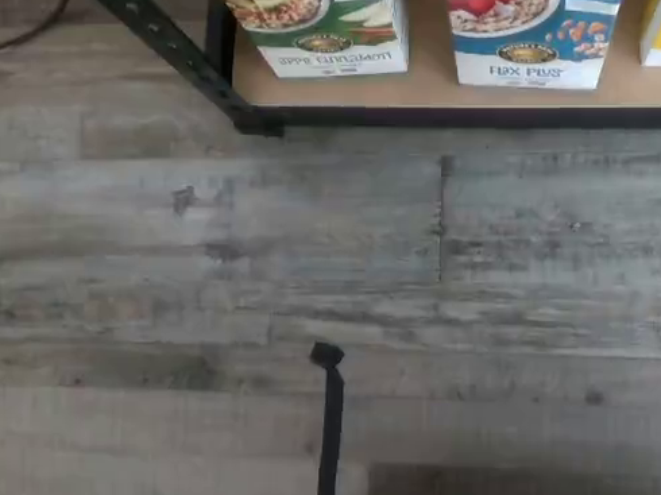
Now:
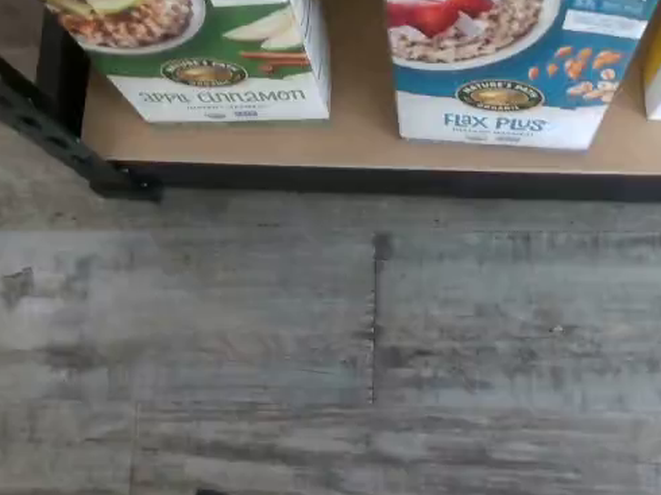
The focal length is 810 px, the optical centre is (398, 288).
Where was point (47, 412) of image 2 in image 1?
[208, 288]
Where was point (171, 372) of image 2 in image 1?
[294, 260]
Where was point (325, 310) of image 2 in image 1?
[404, 214]
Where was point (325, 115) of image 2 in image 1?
[404, 69]
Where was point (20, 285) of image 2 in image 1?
[185, 198]
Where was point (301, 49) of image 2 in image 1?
[390, 25]
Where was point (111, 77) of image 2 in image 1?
[259, 47]
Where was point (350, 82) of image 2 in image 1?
[422, 44]
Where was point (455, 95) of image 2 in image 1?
[496, 53]
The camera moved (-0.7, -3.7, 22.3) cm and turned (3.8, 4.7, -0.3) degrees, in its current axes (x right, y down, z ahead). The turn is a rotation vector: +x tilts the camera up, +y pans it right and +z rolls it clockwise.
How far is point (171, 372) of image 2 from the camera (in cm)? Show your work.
In image 1: (294, 260)
Lens distortion: small
Corrected for the turn = (294, 260) rotated by (-3.8, -4.7, 0.3) degrees = (226, 313)
Disparity in y = 313 - 372 = -59 px
Pixels from centre = 313 - 288 = 25 px
Depth = (focal length × move down - pixels from centre × move ahead) / disparity = (810 × (-3.7) - 25 × 22.3) / (-59) = (-2997 - 557.5) / (-59) = -3554.5 / (-59) = 60.2 cm
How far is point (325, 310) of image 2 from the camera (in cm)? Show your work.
In image 1: (404, 214)
Lens distortion: small
Corrected for the turn = (404, 214) rotated by (-3.8, -4.7, 0.3) degrees = (338, 268)
Disparity in y = 268 - 310 = -42 px
Pixels from centre = 268 - 288 = -20 px
Depth = (focal length × move down - pixels from centre × move ahead) / disparity = (810 × (-3.7) - (-20) × 22.3) / (-42) = (-2997 - (-446)) / (-42) = -2551 / (-42) = 60.7 cm
